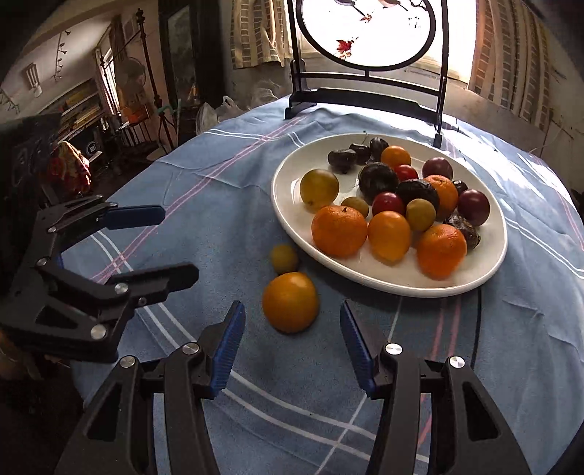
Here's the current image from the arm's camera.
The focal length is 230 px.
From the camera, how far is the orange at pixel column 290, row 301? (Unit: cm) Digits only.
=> 13.6
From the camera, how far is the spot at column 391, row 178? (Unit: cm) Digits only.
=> 20.3
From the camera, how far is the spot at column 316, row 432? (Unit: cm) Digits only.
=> 10.1
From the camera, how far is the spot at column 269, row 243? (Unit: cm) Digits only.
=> 20.5
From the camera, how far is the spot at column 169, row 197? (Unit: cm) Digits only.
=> 28.2
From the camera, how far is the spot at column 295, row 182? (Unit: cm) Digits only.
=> 23.9
